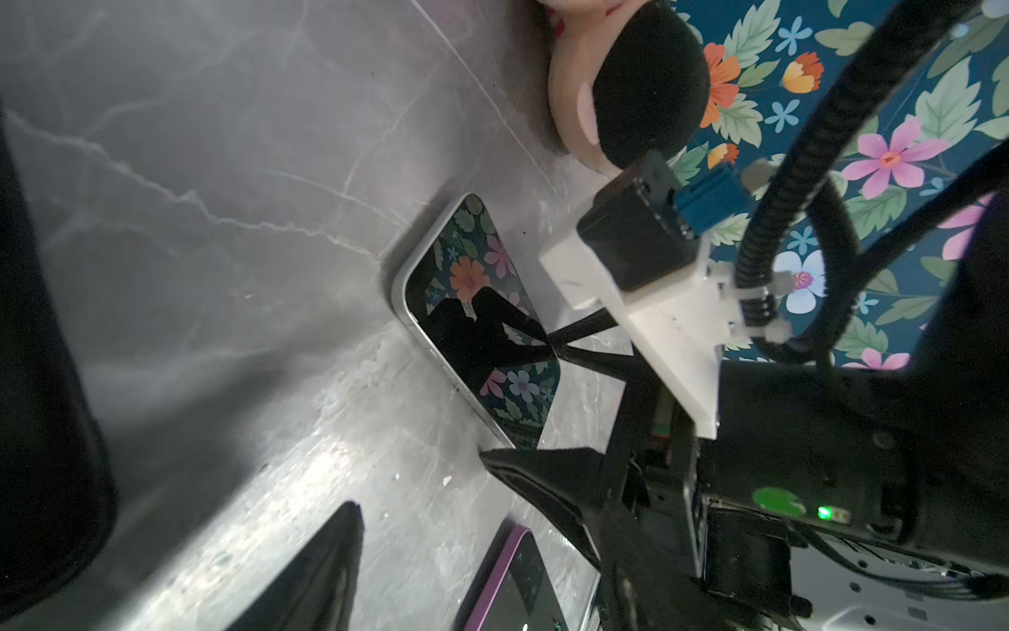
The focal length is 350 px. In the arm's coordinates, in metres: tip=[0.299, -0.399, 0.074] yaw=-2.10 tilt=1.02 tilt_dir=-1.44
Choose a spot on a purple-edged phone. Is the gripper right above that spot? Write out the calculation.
Purple-edged phone: at (516, 603)
Going straight down, the gripper lands at: (351, 476)
Gap right in the picture ≈ 0.106 m
Gap up in the picture ≈ -0.093 m
Picture right, in the arm's axes = (cos(yaw), sin(yaw)) = (cos(-2.10), sin(-2.10)) = (-0.505, -0.863)
Picture up, in the arm's axes = (-sin(yaw), cos(yaw)) = (0.863, -0.505)
Move = gap right × picture right + gap up × picture up = 0.106 × (-0.505, -0.863) + (-0.093) × (0.863, -0.505) = (-0.134, -0.045) m
New position = tip + move = (0.299, -0.399) + (-0.134, -0.045) = (0.165, -0.444) m
Distance to move = √((-0.134)² + (-0.045)²) = 0.141 m
Lined up (within 0.02 m)? 0.141 ≥ 0.02, so no
